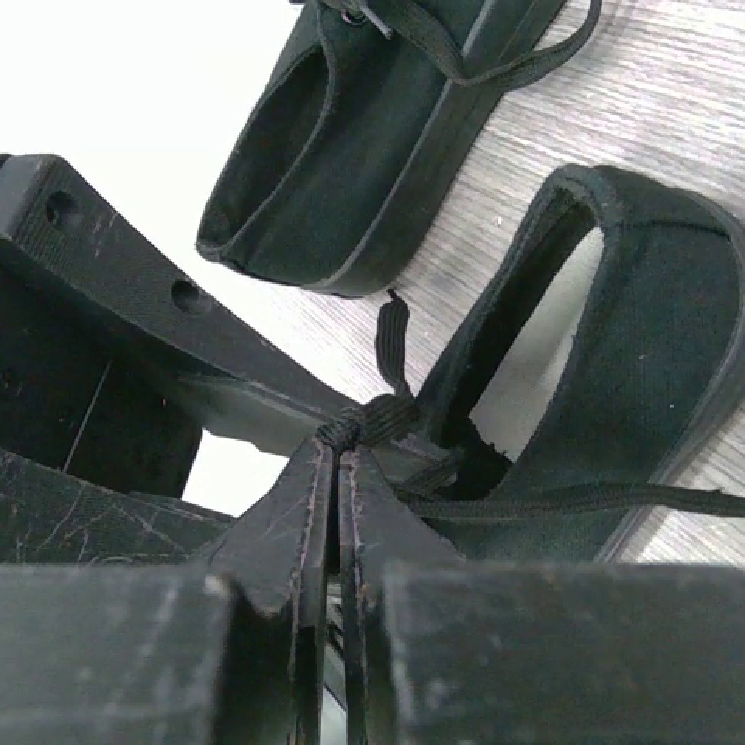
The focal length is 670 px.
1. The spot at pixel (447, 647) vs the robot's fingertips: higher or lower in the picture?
lower
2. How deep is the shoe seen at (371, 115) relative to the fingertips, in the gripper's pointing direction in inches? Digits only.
5.5
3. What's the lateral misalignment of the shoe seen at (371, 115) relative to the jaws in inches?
right by 0.4
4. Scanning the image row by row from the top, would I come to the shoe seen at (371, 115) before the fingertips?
yes
